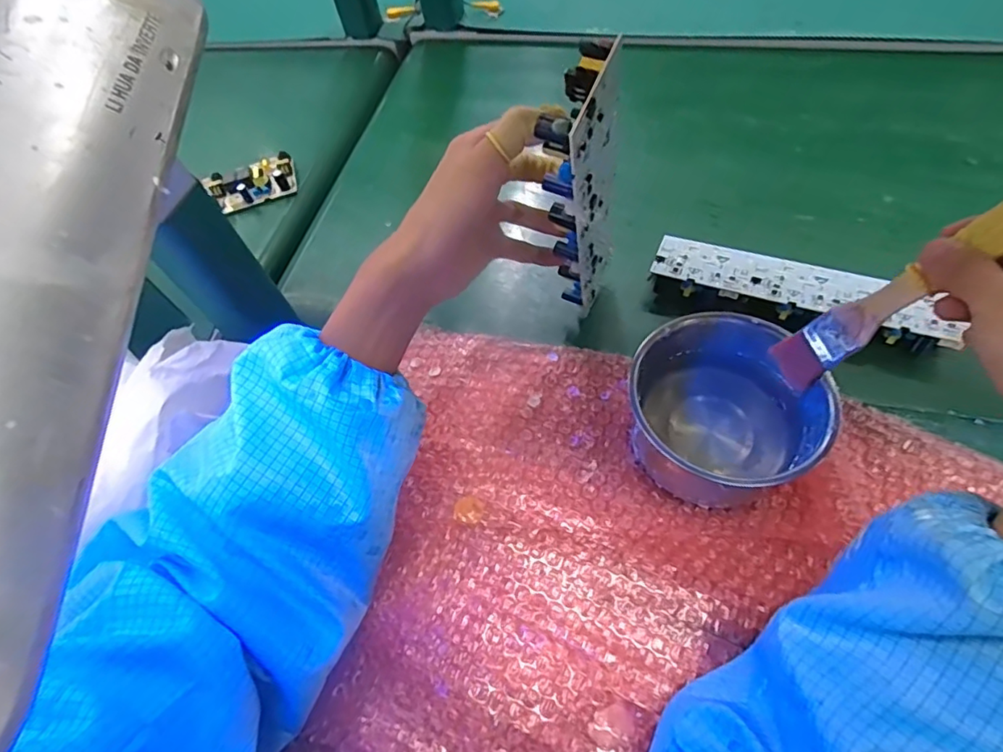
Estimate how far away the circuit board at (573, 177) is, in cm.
37.2
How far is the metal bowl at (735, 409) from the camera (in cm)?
36.6
